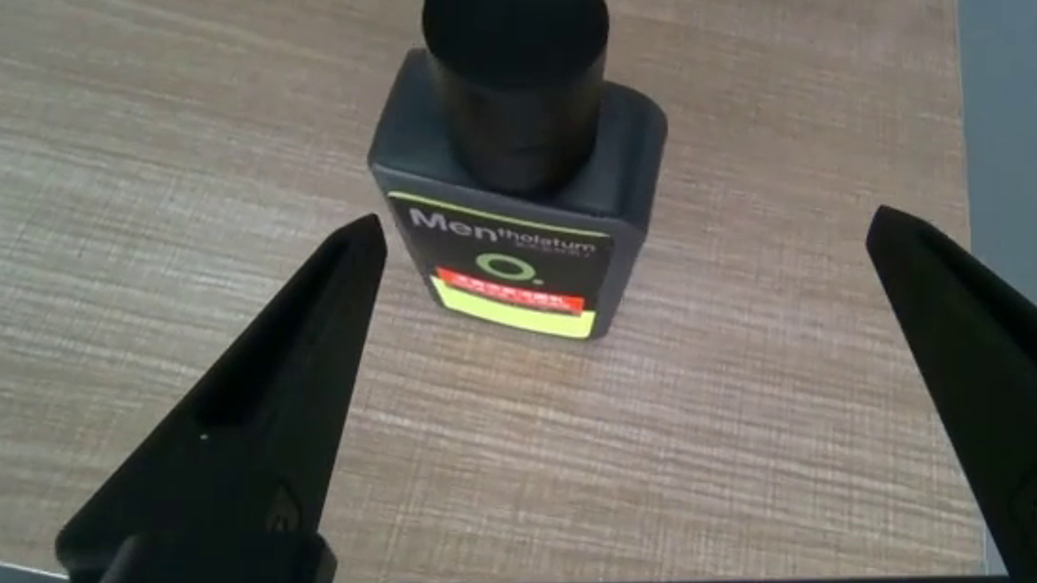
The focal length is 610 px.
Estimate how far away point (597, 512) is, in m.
0.203
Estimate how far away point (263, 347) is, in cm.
8.4
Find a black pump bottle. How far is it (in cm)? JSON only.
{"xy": [515, 154], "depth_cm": 12.5}
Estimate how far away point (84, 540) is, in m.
0.062
